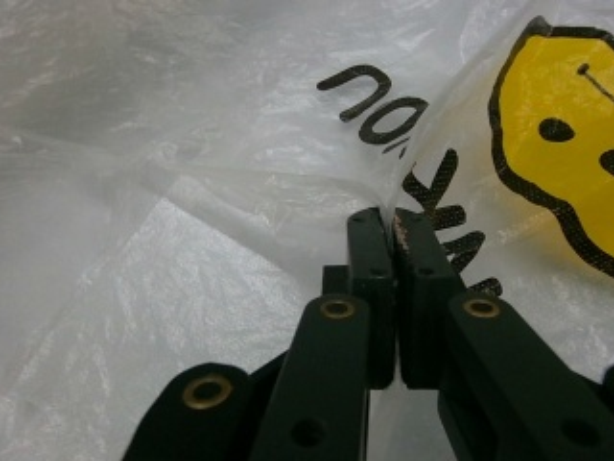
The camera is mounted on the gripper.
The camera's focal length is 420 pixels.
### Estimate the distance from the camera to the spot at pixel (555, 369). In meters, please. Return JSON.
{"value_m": 0.055}

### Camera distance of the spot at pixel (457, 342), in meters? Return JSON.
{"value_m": 0.062}

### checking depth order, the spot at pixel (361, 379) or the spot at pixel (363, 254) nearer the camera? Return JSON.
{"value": "spot at pixel (361, 379)"}

